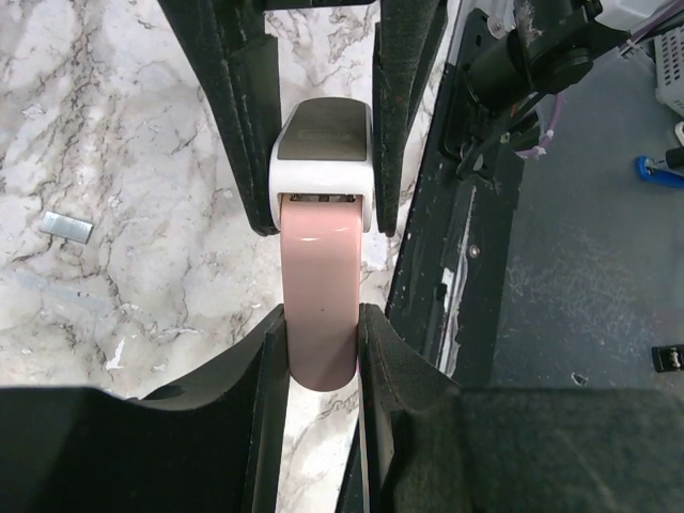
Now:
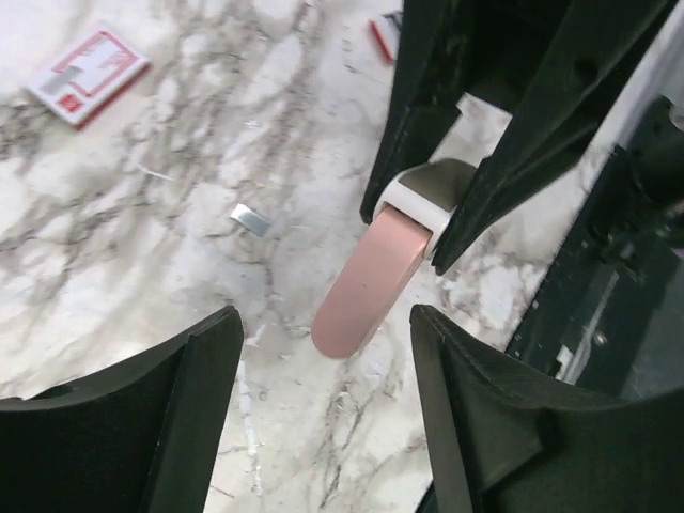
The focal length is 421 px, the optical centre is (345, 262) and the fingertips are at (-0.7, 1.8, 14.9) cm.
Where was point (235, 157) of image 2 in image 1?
[22, 157]
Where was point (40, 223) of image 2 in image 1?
out of view
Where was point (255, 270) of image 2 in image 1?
[93, 284]
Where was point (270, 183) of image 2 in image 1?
[81, 178]
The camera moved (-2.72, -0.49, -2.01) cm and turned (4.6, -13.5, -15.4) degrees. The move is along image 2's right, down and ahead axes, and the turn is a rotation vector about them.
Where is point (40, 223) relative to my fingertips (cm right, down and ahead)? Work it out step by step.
Same point in image 1: out of view, so can't triangulate
Depth ≈ 26.1 cm
Right of the camera ≈ -19.3 cm
Down from the camera ≈ -2.4 cm
From the fingertips = (right, down, depth) - fingertips = (-19.3, -2.4, 26.1) - (-0.7, 1.8, 14.9) = (-18.6, -4.2, 11.2) cm
Would the fingertips close on that exact spot? no
